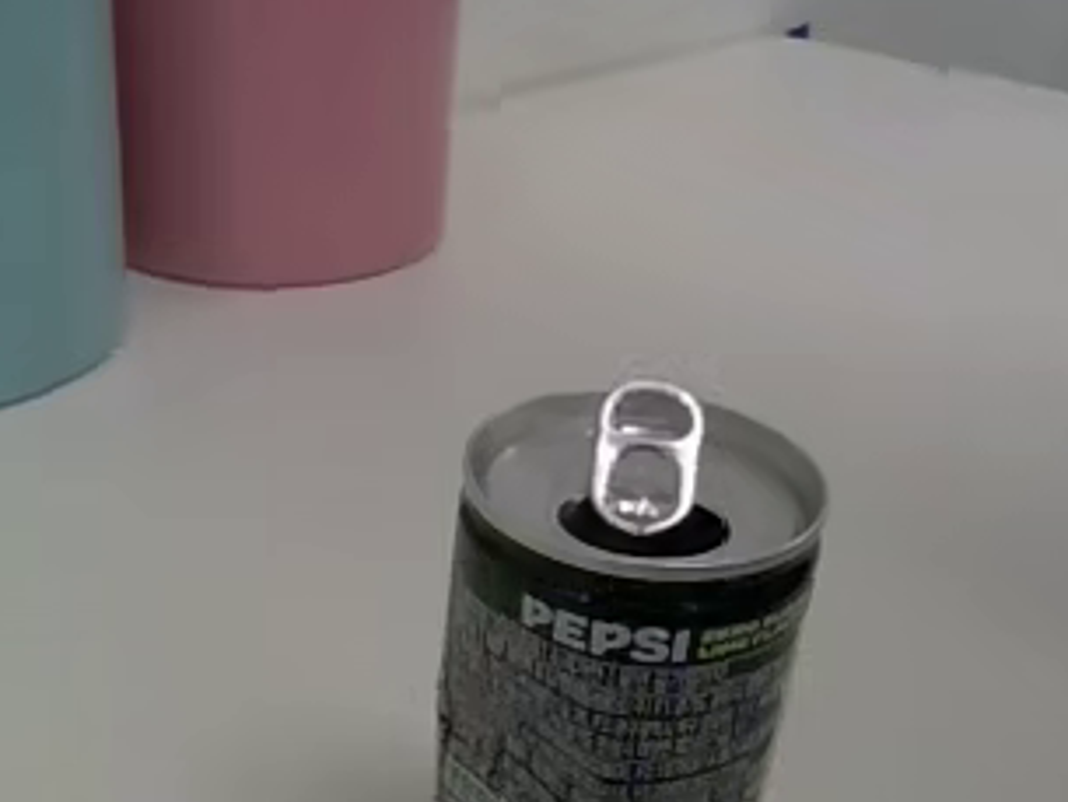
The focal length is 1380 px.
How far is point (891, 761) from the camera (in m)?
0.303
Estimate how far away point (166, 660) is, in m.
0.331
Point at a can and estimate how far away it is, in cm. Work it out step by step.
Position in the image: (618, 768)
Endpoints: (440, 701), (773, 748)
Apparent size = sqrt((773 - 440)^2 + (748 - 701)^2) = 336 px
True size: about 5.1 cm
Depth = focal length * true size / apparent size = 1380 * 5.1 / 336 = 20.9 cm
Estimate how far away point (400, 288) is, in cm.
53.4
